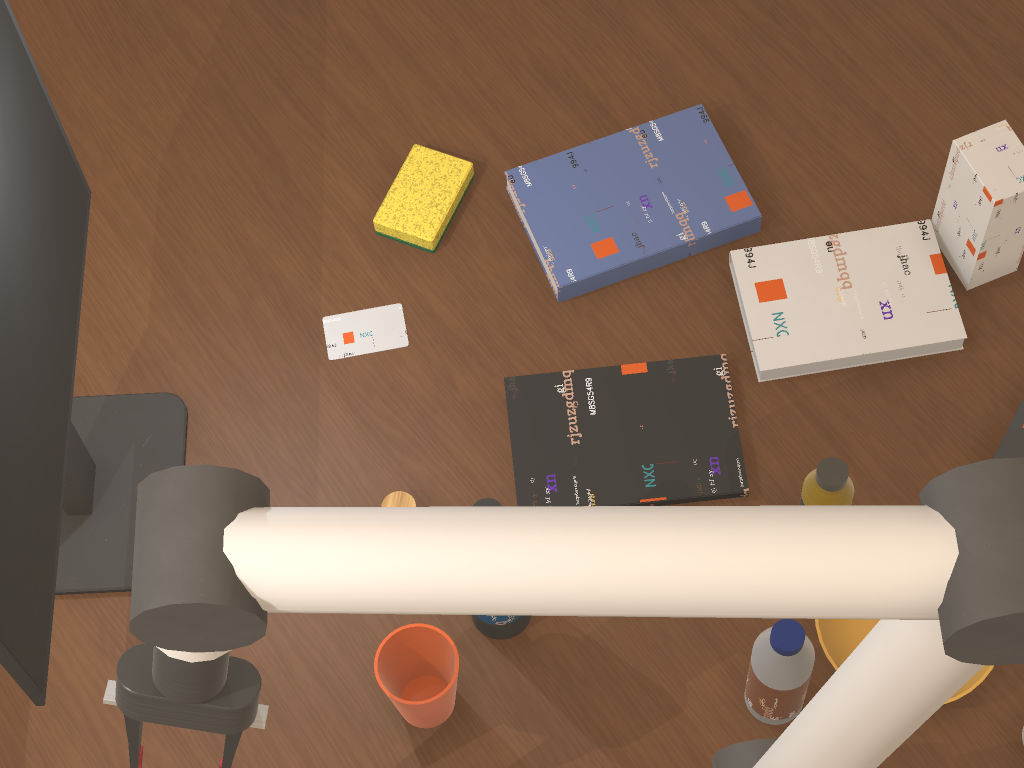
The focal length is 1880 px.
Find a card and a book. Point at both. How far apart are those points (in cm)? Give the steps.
Card: at (365, 331), depth ≈ 200.1 cm
Book: at (626, 435), depth ≈ 191.6 cm
Gap in the image plane ≈ 29.3 cm
Depth gap = 200.1 − 191.6 = 8.5 cm
Straight-line distance = √(gap in the image plane² + depth gap²) = √(29.3² + 8.5²) = 30.5 cm
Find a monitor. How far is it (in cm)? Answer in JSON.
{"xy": [45, 388], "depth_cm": 172.2}
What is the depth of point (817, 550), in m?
1.143
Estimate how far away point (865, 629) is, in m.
1.814
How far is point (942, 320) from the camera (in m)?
1.947
